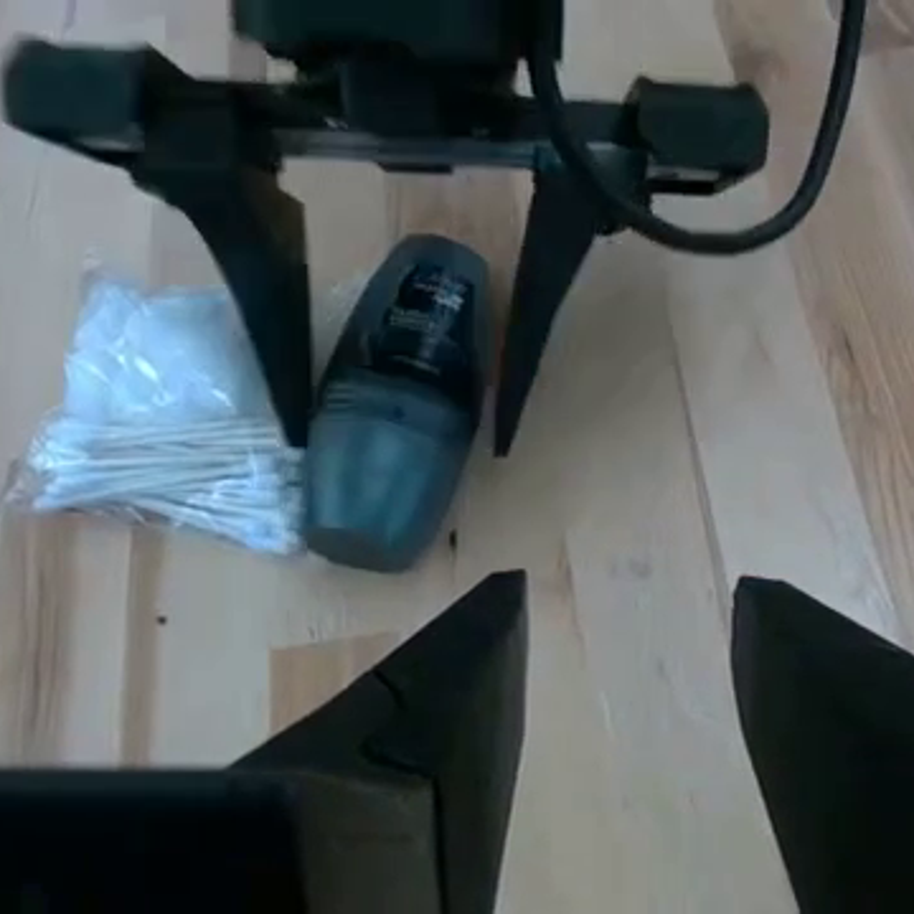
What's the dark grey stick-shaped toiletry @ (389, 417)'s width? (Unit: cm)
4.5 centimeters or so.
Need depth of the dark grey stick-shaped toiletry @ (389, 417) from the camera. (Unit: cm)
Roughly 21.7 centimeters.
